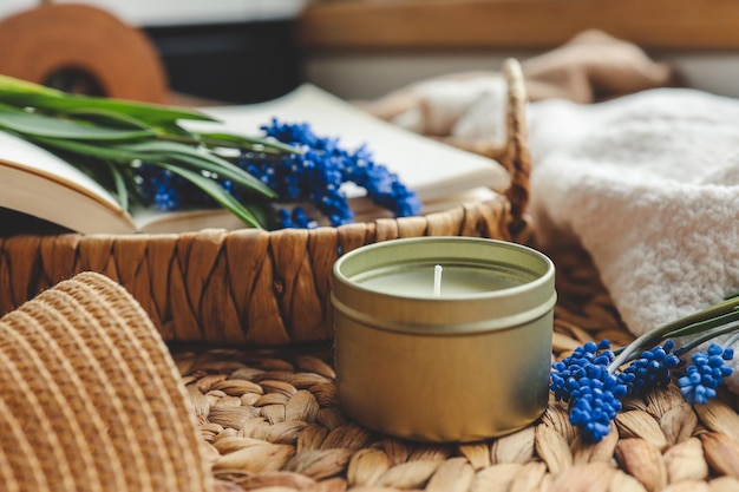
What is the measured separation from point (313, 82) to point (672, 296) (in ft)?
4.81

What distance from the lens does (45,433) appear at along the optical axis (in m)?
0.33

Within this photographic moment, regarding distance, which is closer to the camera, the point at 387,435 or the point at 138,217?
the point at 387,435

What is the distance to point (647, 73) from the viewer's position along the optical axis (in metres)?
1.00

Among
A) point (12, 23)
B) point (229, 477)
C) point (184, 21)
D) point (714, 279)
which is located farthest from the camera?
point (184, 21)

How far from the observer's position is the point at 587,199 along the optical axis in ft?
1.88

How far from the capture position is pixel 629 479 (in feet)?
1.17

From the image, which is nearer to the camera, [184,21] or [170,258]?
[170,258]

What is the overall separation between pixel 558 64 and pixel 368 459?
29.2 inches

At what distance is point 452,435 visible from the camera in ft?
1.23

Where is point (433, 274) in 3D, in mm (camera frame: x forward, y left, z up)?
(449, -38, -17)

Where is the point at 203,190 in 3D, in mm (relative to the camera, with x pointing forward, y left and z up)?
(531, 115, 38)

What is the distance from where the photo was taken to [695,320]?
442 millimetres

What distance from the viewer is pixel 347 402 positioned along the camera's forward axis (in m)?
0.41

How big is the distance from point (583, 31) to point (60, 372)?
104cm

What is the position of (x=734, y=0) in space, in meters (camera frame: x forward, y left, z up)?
(0.98, -0.46, 0.31)

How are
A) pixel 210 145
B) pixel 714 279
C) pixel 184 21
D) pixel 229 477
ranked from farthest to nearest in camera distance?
1. pixel 184 21
2. pixel 210 145
3. pixel 714 279
4. pixel 229 477

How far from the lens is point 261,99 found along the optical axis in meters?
1.75

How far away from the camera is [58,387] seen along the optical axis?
34cm

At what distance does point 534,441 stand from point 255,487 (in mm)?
140

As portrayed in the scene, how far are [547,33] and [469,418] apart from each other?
3.33 feet

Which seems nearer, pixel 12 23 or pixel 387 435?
pixel 387 435

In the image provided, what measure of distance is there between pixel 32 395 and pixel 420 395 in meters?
0.18
